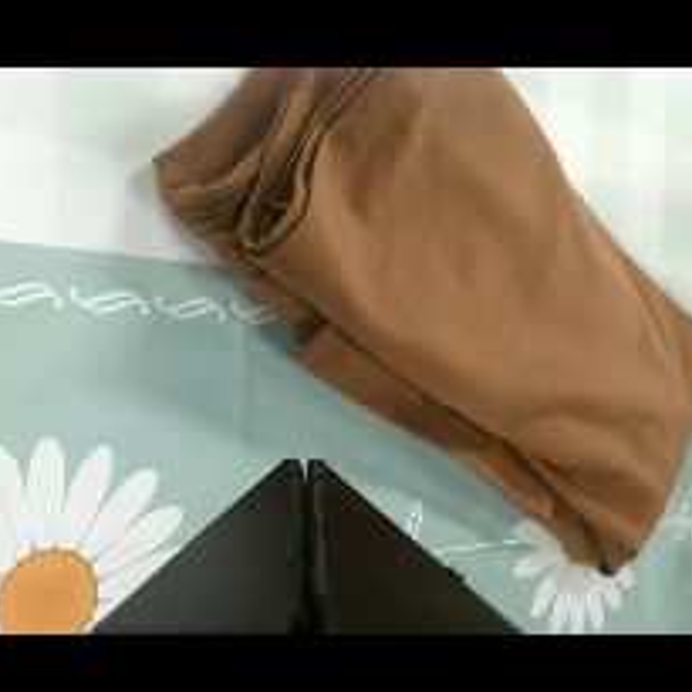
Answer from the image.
[request] How far from the camera would you say the spot at (48, 302) is in centimeters?
[reply] Roughly 29.9 cm.
[request] Does the camera see the spot at (396, 167) from a shorter distance than the spot at (632, 170)?
[reply] Yes.
[request] I want to know how far the spot at (197, 271) is from the camera. I need it in centimeters.
[reply] Roughly 33.6 cm.
